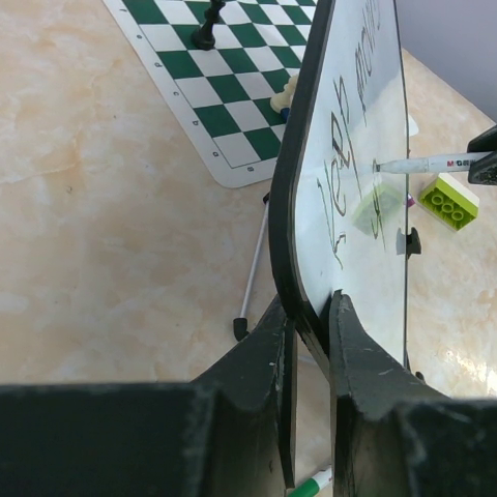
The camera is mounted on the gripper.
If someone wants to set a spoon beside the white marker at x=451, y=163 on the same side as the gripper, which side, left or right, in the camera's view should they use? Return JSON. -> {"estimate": "left"}
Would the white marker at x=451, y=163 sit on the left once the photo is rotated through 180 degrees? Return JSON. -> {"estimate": "yes"}
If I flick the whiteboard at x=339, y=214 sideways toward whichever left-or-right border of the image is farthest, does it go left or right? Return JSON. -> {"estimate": "left"}
